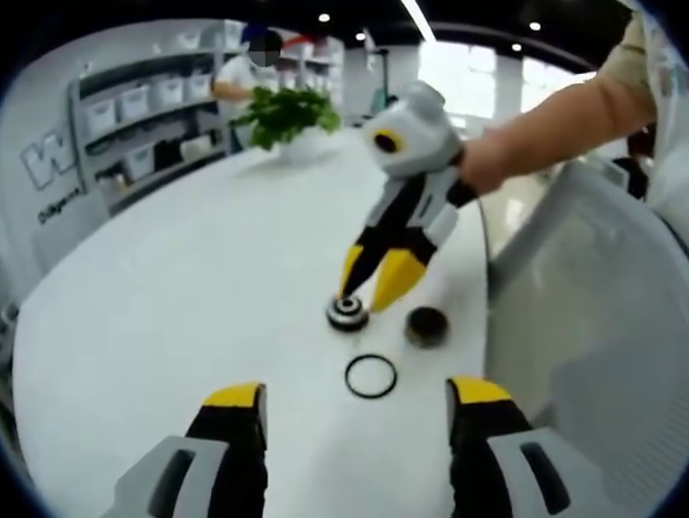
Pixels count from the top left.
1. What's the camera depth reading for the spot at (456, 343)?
About 8.7 inches.
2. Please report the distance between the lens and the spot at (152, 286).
The spot at (152, 286) sits about 12.7 inches away.
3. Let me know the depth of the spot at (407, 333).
Estimated at 8.8 inches.
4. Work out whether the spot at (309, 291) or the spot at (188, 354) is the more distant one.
The spot at (309, 291) is further away.
